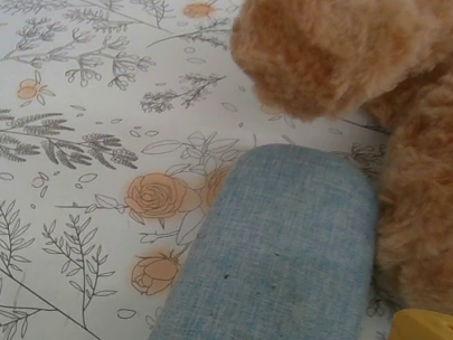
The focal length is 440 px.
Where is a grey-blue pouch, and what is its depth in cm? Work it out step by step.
Pixel: (260, 284)
Edges: (173, 287), (361, 325)
Size in pixels = √((361 − 173)² + (325 − 287)²) = 192 px
Real size ≈ 5.9 cm
Depth = focal length × real size ÷ size in pixels = 440 × 5.9 ÷ 192 = 13.5 cm
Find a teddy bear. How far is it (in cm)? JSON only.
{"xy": [416, 83], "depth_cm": 19.4}
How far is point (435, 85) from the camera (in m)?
0.186
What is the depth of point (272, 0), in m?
0.134
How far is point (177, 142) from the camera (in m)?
0.229
